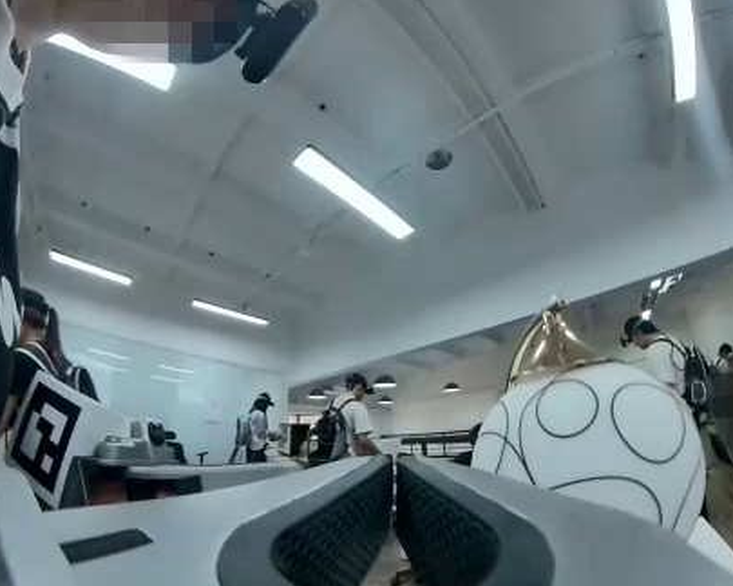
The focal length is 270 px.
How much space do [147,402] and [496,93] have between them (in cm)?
613.8

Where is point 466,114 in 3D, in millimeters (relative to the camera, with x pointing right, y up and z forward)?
(814, 1551, 2063)

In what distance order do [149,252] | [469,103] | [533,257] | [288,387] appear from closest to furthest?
[469,103] → [533,257] → [149,252] → [288,387]

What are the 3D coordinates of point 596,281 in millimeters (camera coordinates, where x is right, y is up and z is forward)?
(2233, 163, 2156)

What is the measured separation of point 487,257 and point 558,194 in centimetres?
114.0

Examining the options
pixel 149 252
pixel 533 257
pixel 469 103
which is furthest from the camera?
pixel 149 252

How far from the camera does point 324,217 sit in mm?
3572

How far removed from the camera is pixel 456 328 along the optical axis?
10.362 feet

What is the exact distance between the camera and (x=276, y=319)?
5.743 m

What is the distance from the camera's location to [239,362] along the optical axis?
500.7 cm

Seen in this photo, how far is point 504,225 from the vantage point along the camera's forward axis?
3.115 meters

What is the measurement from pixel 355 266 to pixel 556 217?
3018 mm

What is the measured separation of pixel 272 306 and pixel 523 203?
487.7 centimetres

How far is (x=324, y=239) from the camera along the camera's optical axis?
3954 mm

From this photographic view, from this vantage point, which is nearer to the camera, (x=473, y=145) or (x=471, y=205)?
(x=473, y=145)

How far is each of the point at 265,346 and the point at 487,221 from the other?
15.303 ft

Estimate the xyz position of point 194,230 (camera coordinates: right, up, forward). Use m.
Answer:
(-2.527, 0.945, 3.736)

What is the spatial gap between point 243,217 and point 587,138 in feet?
13.506

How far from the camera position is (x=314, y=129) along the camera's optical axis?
2469 millimetres

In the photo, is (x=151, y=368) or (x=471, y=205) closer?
(x=471, y=205)

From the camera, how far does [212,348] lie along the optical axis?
188.46 inches

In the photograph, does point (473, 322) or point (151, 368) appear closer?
point (473, 322)

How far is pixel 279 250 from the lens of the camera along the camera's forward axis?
4.195 meters
